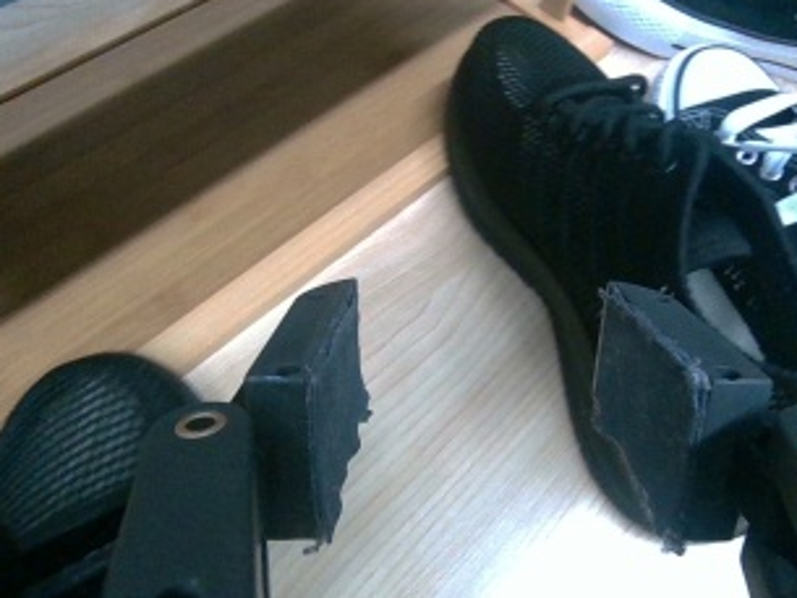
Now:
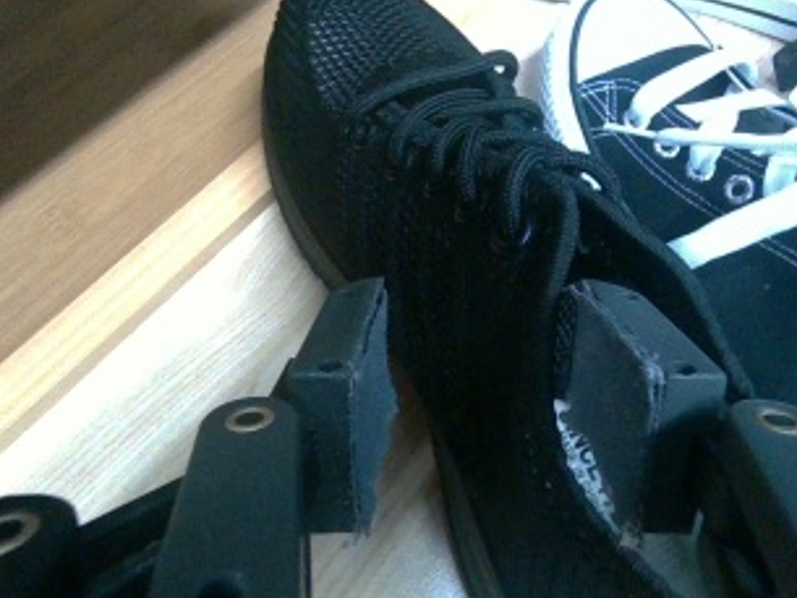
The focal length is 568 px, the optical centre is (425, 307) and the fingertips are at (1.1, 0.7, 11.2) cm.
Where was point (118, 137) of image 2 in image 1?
[336, 125]
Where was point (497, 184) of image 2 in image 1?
[652, 140]
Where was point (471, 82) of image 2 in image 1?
[618, 93]
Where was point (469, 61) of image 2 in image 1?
[615, 80]
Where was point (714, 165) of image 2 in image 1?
[782, 169]
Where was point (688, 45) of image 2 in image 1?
[763, 89]
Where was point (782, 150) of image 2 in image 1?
out of view
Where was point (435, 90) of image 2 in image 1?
[594, 95]
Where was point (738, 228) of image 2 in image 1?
out of view
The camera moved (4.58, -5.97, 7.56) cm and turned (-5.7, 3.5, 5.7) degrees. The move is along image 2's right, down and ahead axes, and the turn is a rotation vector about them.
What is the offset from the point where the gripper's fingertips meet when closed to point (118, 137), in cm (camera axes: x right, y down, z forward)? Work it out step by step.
In image 1: (336, 125)
Lens distortion: small
With the camera's turn undone = (336, 125) rotated by (5.7, -3.5, -5.7) degrees = (274, 70)
Parallax in x = 274 - 118 = 156 px
Pixels from centre = 274 - 425 = -151 px
Depth = (focal length * move right - pixels from centre * move ahead) / parallax = (568 * 4.58 - (-151) * 7.56) / 156 = (2601.44 - (-1141.56)) / 156 = 3743 / 156 = 24.0 cm
Right of the camera ≈ -13.1 cm
Down from the camera ≈ -7.3 cm
Offset = (right, down, depth) - fingertips = (-13.1, -7.3, 24.0) - (1.1, 0.7, 11.2) = (-14.2, -8.0, 12.8) cm
Would closing now pinch that exact spot? no
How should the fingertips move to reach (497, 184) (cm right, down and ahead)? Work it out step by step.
In image 1: (652, 140)
Lens distortion: small
With the camera's turn undone = (652, 140) rotated by (5.7, -3.5, -5.7) degrees = (600, 60)
Parallax in y = 60 - 184 = -124 px
Pixels from centre = 60 - 307 = -247 px
Depth = (focal length * move down - pixels from centre * move ahead) / parallax = (568 * (-5.97) - (-247) * 7.56) / (-124) = (-3390.96 - (-1867.32)) / (-124) = -1523.64 / (-124) = 12.3 cm
Right of the camera = (x - centre x) * depth / focal length = (497 - 425) * 12.3 / 568 = 1.6 cm
Down from the camera = (y - centre y) * depth / focal length = (184 - 307) * 12.3 / 568 = -2.7 cm
Offset = (right, down, depth) - fingertips = (1.6, -2.7, 12.3) - (1.1, 0.7, 11.2) = (0.5, -3.4, 1.1) cm
Would closing now pinch that exact spot? no
